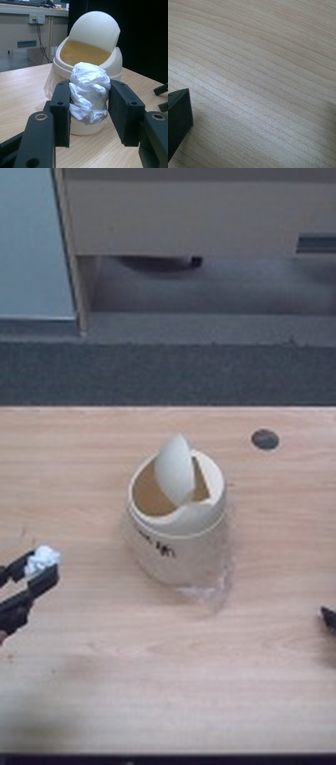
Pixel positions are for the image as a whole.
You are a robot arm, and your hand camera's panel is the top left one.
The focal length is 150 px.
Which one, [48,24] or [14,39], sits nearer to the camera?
[14,39]

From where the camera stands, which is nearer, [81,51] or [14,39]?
[81,51]

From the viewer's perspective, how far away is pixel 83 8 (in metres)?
1.384

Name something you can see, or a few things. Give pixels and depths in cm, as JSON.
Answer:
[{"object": "crumpled white wad", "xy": [88, 91], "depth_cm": 9.5}]

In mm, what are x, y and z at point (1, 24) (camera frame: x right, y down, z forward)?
(-748, -534, 1316)

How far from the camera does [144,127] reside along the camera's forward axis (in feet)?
0.236

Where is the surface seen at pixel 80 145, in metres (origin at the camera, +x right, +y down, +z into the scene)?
(-0.008, 0.117, 0.286)

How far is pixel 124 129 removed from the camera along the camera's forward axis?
81 millimetres

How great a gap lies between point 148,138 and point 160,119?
0.011 m

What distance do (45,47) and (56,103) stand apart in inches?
69.41

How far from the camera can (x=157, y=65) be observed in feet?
3.459

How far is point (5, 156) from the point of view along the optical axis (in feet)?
0.198

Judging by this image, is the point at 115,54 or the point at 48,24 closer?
the point at 115,54

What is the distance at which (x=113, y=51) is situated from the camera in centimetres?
26.0

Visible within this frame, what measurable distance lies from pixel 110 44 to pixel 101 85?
0.175 metres

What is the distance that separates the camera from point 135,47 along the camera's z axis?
44.91 inches

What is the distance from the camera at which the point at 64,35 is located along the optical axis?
1800 millimetres

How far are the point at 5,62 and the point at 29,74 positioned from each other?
169.0 centimetres
